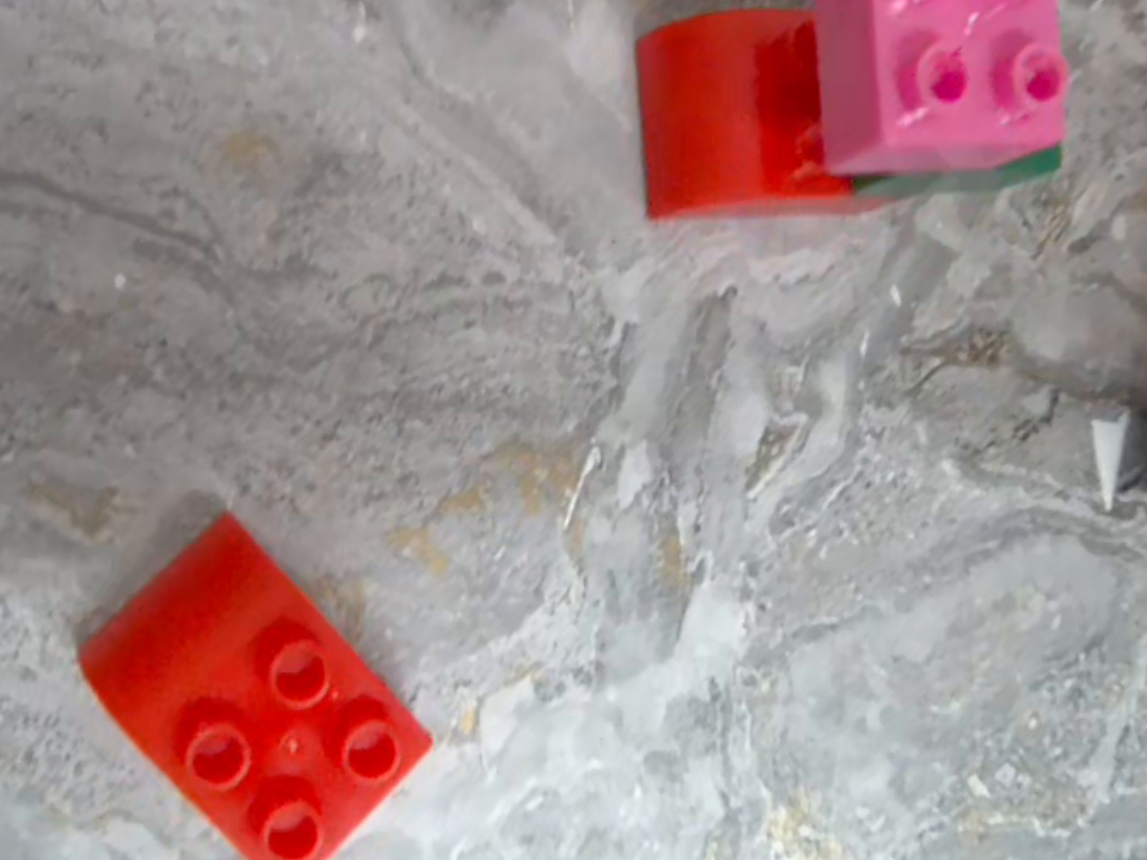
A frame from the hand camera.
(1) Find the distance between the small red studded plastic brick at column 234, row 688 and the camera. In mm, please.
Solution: It's about 172 millimetres away.
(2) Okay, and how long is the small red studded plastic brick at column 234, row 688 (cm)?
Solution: About 4.7 centimetres, I think.
